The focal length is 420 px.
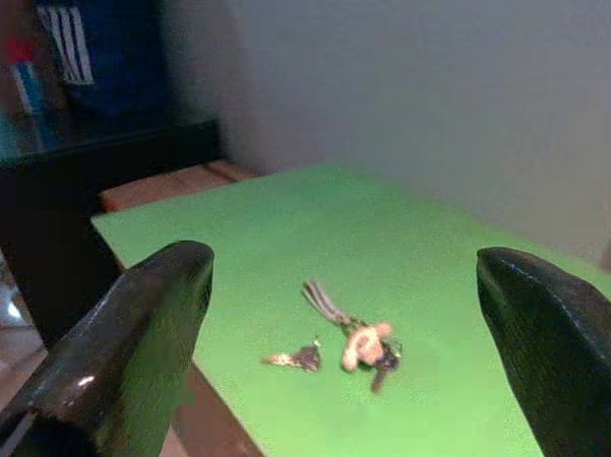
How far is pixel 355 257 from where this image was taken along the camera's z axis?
0.504m

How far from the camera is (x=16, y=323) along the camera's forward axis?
3.555ft

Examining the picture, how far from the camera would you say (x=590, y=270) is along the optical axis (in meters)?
0.498

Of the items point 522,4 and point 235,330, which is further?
point 522,4

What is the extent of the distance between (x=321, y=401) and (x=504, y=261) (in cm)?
27.7

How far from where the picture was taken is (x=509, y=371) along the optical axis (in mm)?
86

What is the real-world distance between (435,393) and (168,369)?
30.8cm

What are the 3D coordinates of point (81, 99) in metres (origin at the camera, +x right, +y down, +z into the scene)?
(-0.564, -0.327, 1.042)

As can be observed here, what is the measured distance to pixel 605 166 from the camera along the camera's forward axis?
0.466 m

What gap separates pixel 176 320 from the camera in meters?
0.078

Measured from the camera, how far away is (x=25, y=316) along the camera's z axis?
3.628 ft

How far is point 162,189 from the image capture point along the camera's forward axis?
2.941 feet

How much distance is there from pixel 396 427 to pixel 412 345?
0.282 feet

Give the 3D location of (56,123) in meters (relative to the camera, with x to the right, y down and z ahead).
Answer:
(-0.582, -0.246, 0.966)

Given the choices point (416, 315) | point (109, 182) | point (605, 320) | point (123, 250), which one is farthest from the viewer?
point (109, 182)

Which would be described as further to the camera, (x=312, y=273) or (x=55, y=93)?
(x=55, y=93)

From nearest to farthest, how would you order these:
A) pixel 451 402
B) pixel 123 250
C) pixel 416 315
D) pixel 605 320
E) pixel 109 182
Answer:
pixel 605 320 < pixel 451 402 < pixel 416 315 < pixel 123 250 < pixel 109 182

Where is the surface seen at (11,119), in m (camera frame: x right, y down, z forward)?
(-0.698, -0.260, 0.983)

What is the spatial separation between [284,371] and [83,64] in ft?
3.153

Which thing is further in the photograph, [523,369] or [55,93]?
[55,93]

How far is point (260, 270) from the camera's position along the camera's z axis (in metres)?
0.475

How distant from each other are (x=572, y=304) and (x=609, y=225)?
0.524 m

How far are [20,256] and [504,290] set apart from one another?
3.250 ft
